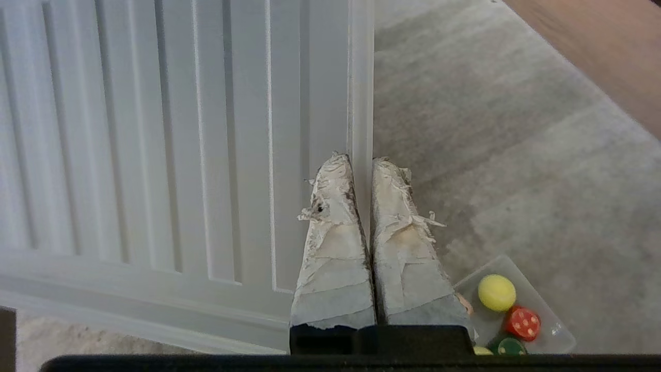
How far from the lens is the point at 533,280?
675mm

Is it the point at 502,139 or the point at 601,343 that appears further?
the point at 502,139

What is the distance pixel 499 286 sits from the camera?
0.671 m

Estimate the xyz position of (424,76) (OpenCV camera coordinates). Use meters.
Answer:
(0.266, -0.318, 0.928)

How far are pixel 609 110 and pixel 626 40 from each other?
0.257 meters

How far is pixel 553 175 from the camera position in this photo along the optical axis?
2.484ft

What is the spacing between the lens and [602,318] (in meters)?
0.631

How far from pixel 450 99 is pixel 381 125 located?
7.79 inches

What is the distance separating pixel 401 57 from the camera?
96.7 centimetres

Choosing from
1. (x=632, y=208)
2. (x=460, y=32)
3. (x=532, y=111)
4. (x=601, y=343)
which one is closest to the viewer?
(x=601, y=343)

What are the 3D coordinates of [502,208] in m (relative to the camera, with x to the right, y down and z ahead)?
(0.390, 0.044, 0.743)

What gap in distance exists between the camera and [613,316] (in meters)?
0.629

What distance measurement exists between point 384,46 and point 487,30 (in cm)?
30.5

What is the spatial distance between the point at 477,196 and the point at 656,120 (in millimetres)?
473

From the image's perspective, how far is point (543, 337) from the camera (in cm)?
63.2

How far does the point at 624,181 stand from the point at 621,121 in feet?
0.549

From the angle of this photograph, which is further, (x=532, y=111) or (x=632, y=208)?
(x=532, y=111)

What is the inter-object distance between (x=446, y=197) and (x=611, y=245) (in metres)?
0.345

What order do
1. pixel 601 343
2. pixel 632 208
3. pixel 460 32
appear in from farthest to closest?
pixel 460 32 > pixel 632 208 > pixel 601 343

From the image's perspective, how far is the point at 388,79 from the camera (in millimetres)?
942

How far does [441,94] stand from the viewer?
2.929 feet

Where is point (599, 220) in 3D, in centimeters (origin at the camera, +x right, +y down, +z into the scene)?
(58.2, 6.8, 70.3)

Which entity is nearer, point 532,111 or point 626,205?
point 626,205
